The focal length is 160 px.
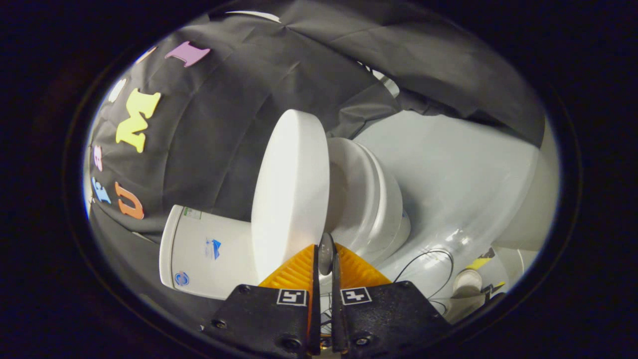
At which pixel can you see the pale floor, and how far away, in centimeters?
(463, 174), 40.8 centimeters

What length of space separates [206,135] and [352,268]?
2.830ft

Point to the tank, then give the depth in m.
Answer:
(207, 254), 0.353 m

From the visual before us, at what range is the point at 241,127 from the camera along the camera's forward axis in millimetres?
694

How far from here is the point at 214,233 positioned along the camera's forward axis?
41.8 cm

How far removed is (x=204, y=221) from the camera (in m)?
0.42

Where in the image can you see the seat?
(361,191)

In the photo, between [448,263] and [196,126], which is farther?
[196,126]

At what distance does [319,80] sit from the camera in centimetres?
62.1

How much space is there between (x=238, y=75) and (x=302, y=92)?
1.102 ft

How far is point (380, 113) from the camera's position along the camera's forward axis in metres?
0.72

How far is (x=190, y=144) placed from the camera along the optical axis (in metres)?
0.58

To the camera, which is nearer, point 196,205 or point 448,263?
point 448,263

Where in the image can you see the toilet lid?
(291, 191)

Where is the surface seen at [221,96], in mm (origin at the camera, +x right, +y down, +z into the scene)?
(-472, -471, 531)

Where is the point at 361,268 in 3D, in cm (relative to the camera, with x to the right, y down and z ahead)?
(2.5, 6.3, 9.5)

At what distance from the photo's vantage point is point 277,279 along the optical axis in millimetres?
83

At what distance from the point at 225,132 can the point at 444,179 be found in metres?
0.97

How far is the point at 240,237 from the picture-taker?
468mm

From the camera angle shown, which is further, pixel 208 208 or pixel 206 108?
pixel 208 208

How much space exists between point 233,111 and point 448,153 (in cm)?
94.7
